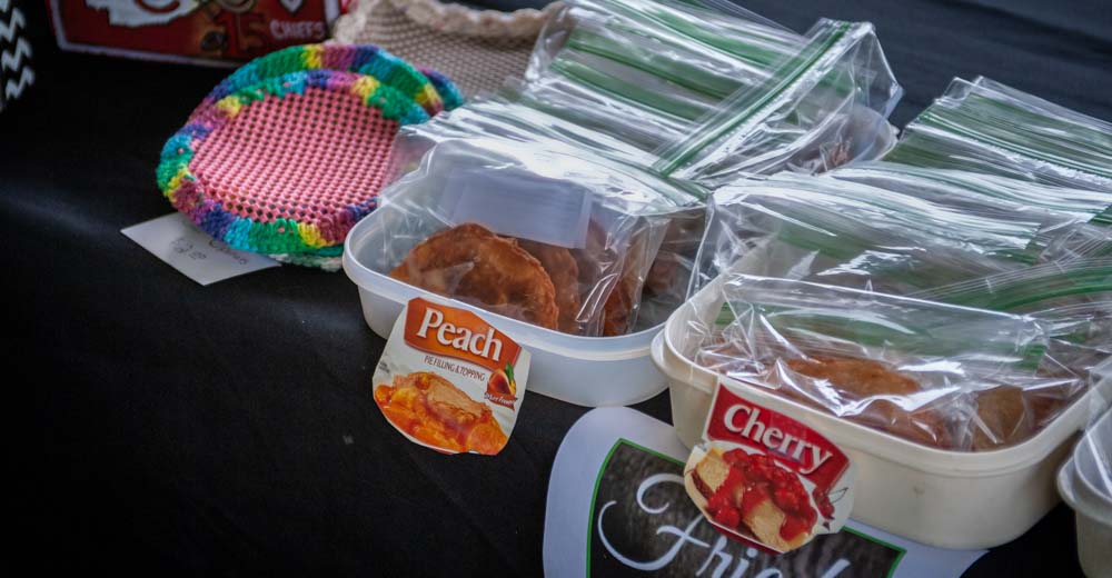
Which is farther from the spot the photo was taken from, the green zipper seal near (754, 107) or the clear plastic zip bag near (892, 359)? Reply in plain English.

the green zipper seal

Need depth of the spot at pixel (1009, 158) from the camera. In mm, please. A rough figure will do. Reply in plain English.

I'd estimate 830 mm.

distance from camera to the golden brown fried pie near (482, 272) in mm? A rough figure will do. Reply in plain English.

753 mm.

